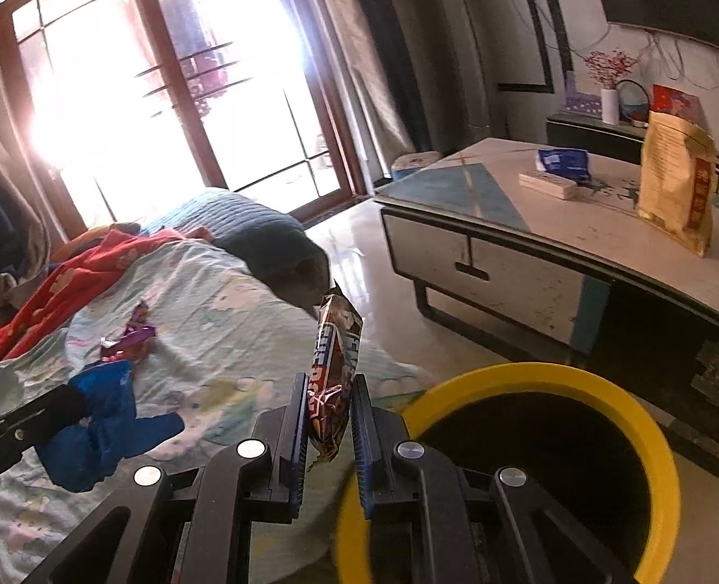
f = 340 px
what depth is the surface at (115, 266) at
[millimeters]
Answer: approx. 533 millimeters
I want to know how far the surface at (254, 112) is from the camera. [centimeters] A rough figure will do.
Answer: approx. 166 centimeters
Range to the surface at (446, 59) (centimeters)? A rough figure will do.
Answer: approx. 171 centimeters
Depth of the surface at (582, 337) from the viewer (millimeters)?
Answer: approx. 607 millimeters
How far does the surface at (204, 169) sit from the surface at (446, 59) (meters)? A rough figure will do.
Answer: approx. 1.62 meters
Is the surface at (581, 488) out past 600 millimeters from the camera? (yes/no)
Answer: no
